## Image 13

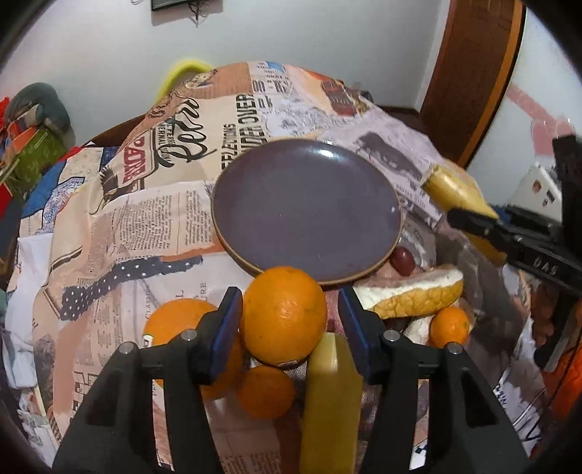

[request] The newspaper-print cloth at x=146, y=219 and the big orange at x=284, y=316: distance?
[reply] 180 mm.
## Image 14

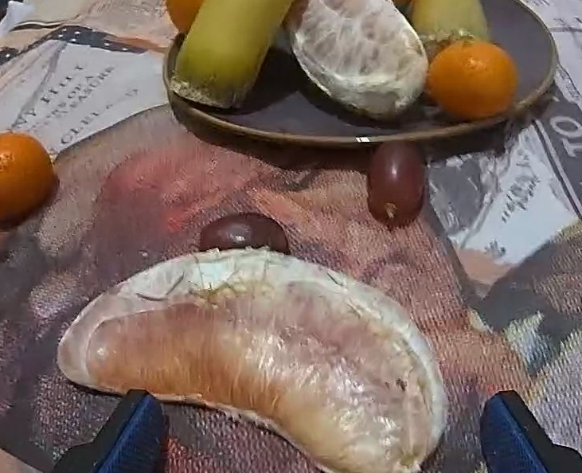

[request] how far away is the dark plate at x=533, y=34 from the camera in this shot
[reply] 210 mm.
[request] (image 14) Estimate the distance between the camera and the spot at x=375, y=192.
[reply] 155 mm.
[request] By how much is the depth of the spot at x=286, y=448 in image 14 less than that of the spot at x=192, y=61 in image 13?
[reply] 821 mm.
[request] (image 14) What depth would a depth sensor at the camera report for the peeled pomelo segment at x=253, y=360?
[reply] 113 mm.
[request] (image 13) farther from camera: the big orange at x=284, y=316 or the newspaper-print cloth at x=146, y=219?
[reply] The newspaper-print cloth.
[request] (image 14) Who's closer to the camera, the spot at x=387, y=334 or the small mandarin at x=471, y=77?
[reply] The spot at x=387, y=334.
